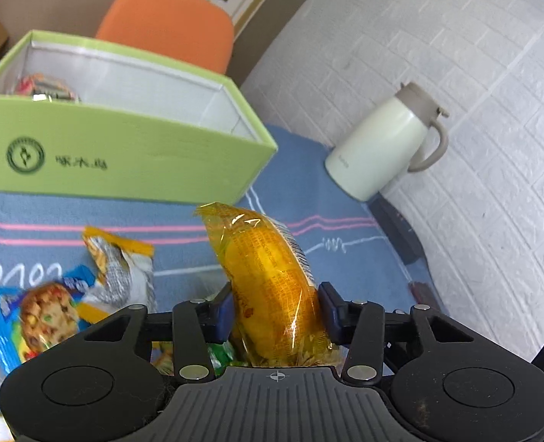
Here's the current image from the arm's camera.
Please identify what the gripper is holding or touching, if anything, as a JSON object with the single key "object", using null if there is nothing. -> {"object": "orange-gold packet"}
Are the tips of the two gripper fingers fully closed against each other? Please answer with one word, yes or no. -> No
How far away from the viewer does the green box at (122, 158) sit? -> Its depth is about 20.7 cm.
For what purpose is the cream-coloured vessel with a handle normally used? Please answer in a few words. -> Holding and pouring liquids
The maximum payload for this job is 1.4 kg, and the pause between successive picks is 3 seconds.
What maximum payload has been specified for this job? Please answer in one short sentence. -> The maximum payload is 1.4 kg.
